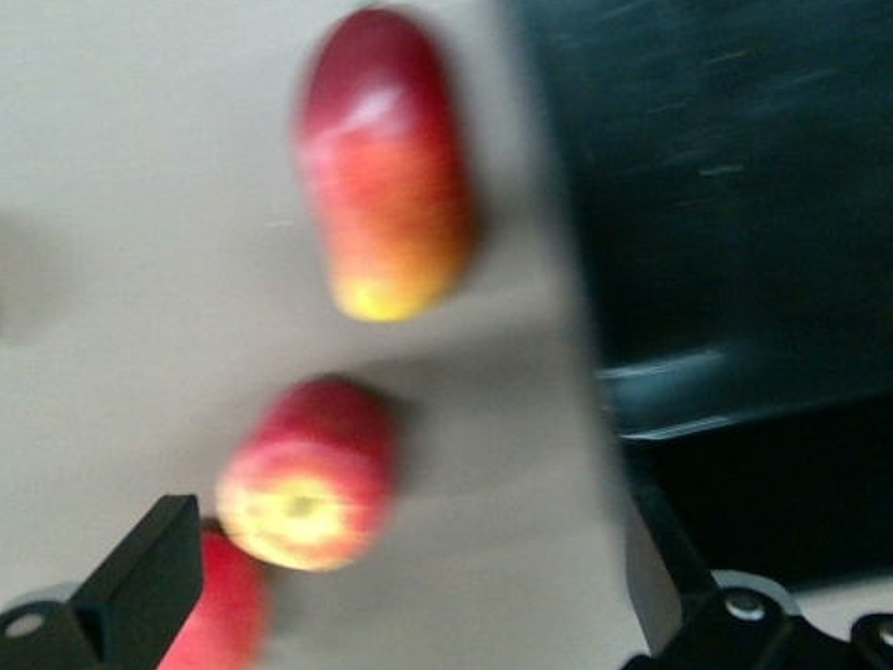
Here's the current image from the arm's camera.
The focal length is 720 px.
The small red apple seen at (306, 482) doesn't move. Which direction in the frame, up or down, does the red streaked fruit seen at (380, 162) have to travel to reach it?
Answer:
Down.
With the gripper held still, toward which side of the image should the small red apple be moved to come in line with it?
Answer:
Right.
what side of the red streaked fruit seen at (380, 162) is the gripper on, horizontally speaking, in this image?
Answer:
Right.
